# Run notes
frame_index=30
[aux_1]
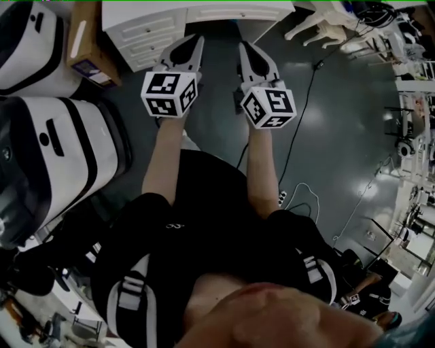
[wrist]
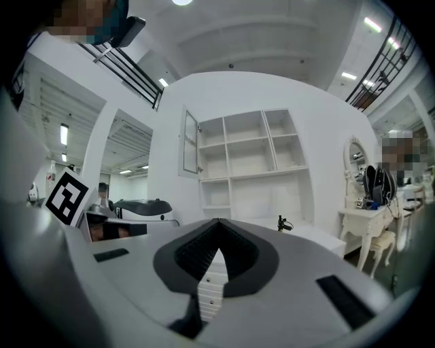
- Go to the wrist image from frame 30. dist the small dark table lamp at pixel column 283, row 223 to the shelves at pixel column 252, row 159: 731 mm
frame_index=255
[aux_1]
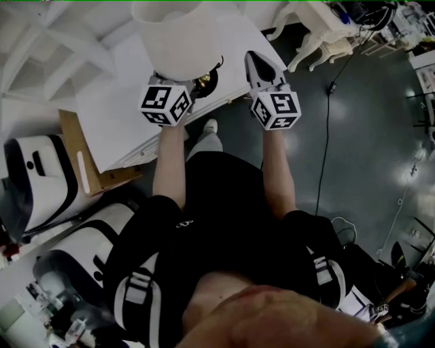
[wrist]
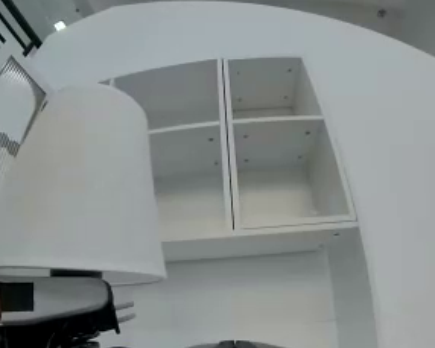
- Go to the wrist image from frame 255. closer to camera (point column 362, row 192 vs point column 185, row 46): point column 362, row 192
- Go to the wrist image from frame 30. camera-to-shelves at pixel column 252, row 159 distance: 1129 mm
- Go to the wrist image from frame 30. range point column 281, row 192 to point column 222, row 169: 708 mm
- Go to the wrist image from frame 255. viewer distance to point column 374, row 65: 1142 mm
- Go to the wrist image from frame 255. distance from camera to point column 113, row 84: 886 mm
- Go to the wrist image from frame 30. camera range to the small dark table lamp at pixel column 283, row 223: 598 mm
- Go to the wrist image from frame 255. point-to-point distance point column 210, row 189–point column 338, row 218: 478 mm
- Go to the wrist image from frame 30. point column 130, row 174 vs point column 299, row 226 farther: point column 130, row 174
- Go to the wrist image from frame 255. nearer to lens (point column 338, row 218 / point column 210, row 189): point column 338, row 218
